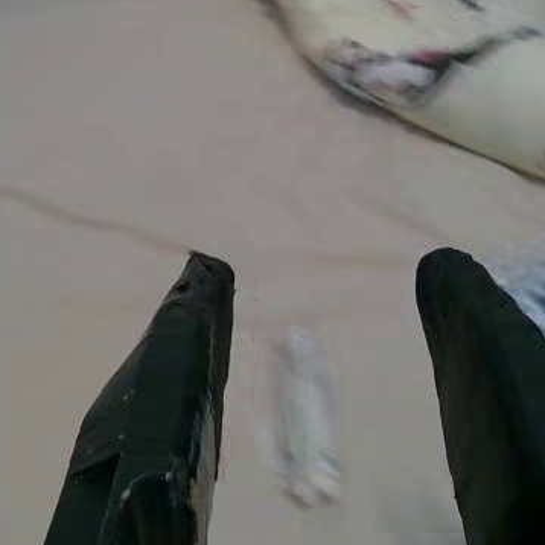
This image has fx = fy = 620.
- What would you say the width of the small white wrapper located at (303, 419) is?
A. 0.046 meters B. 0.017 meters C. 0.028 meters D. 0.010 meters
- A. 0.046 meters
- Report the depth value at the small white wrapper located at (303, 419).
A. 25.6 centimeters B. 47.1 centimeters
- B. 47.1 centimeters
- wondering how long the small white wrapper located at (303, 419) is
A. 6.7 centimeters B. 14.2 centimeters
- B. 14.2 centimeters
